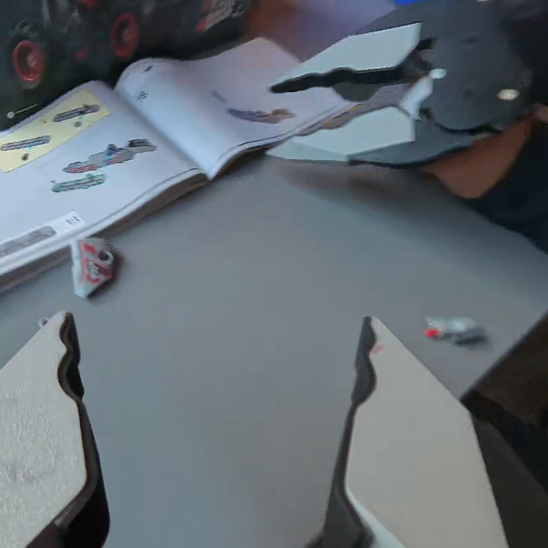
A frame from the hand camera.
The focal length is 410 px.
In this picture, how far from the camera is the grey table at pixel <207, 390> in centimeters? A rough figure will do. Return JSON.
=> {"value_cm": 23}
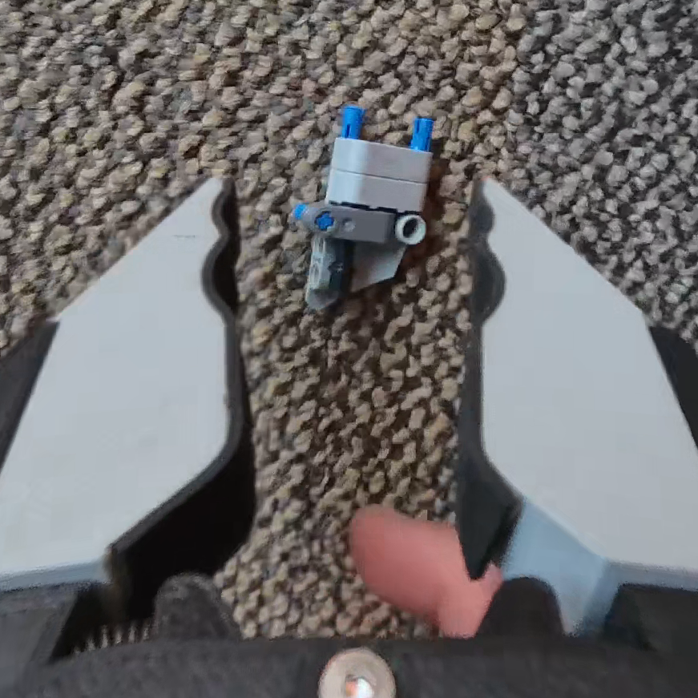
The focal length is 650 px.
In this picture, how far from the camera is pixel <641, 383> in centimeters? A rough figure will do. Return JSON.
=> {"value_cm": 8}
